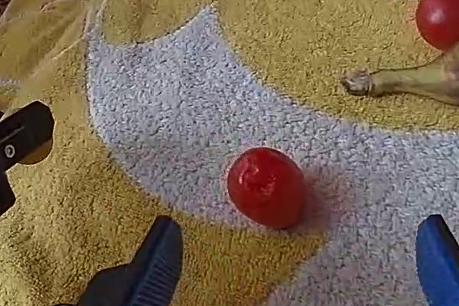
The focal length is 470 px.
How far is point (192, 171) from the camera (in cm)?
20.1
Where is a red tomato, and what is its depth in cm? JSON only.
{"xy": [263, 180], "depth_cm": 15.9}
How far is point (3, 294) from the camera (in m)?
0.18
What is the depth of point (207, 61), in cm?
24.7
